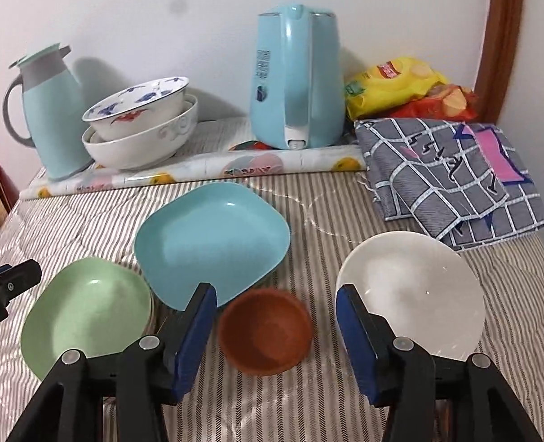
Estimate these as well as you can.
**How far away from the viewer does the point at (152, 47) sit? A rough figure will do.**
39 cm

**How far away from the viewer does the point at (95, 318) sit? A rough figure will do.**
22 cm

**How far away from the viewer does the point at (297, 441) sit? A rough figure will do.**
16 cm

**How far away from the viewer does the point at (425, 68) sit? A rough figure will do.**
34 cm

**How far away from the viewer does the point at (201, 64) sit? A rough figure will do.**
43 cm

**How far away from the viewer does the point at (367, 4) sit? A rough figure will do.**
35 cm

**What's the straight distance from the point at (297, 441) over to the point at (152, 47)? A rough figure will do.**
58 cm

